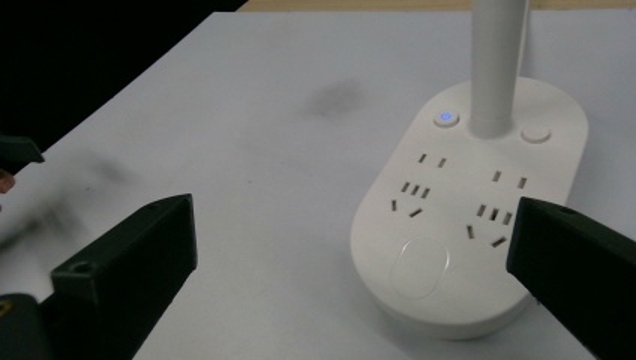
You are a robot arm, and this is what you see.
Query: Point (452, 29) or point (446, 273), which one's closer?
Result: point (446, 273)
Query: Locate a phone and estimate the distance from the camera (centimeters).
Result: no phone in this image
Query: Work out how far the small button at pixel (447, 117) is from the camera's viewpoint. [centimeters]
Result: 21.6
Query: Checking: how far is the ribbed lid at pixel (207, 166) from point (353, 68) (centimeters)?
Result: not visible
